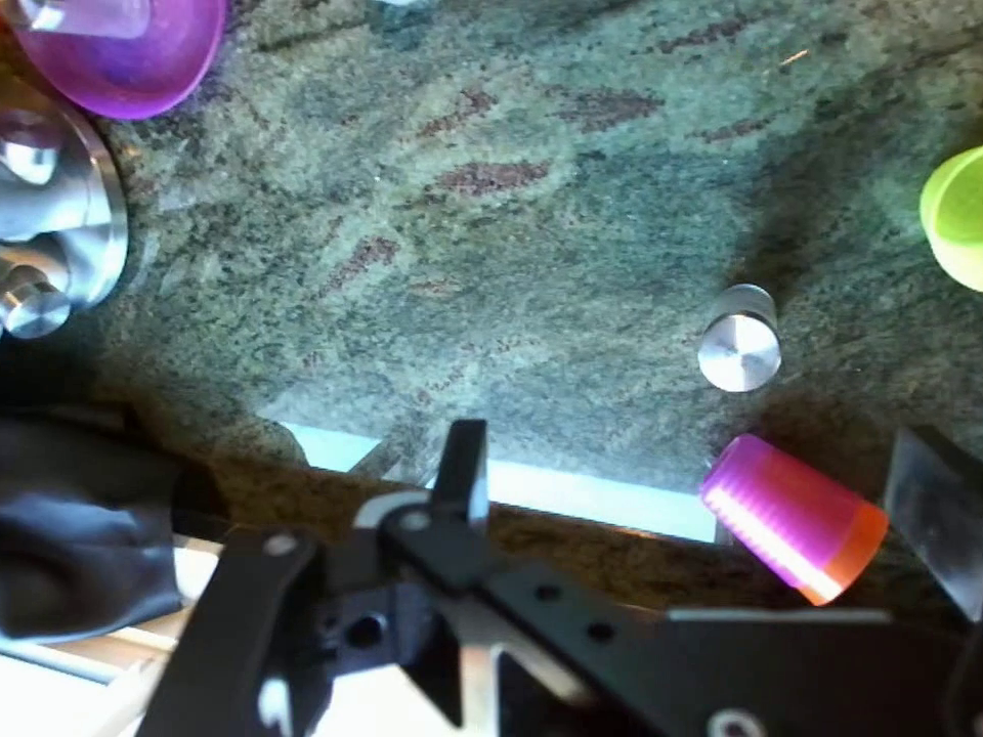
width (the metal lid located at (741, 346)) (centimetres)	4
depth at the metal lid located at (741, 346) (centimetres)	42
